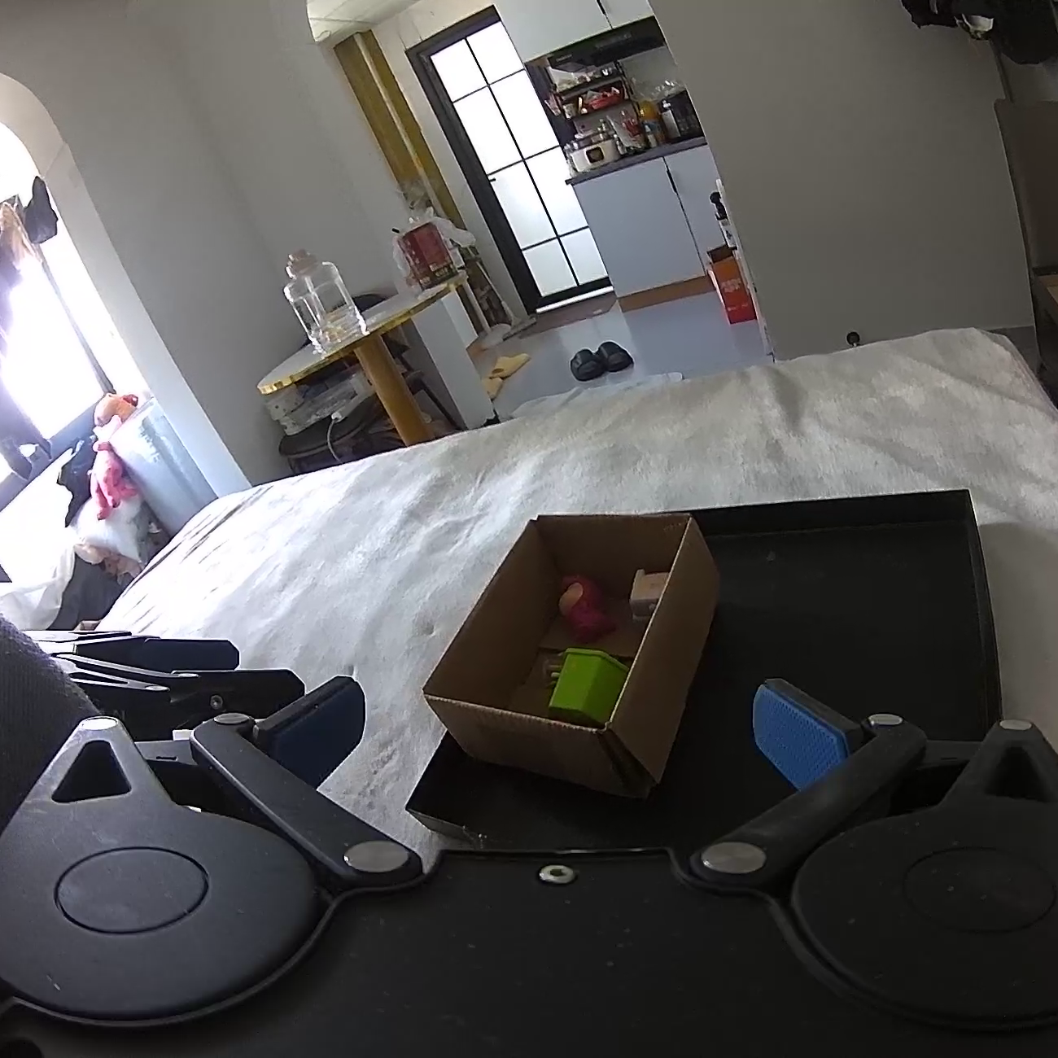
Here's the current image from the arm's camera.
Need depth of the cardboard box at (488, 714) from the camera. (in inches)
around 15.2 inches
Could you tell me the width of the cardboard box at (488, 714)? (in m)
around 0.180 meters
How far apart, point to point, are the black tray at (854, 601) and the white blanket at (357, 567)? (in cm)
around 67.6 centimeters
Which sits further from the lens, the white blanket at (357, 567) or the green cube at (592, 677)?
the white blanket
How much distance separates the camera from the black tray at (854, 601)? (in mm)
around 452 millimeters
